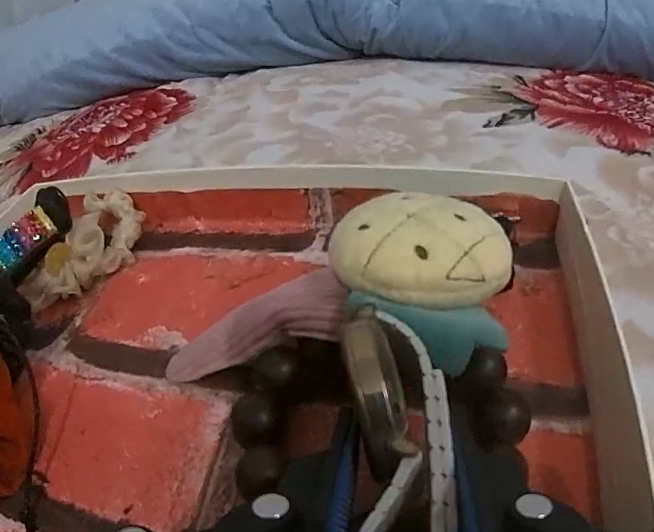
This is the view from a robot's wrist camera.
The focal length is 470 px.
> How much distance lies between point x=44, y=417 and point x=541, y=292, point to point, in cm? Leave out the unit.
21.6
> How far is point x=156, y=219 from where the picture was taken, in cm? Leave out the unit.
26.1
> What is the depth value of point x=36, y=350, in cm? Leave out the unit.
19.4
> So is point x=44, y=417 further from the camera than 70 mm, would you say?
yes
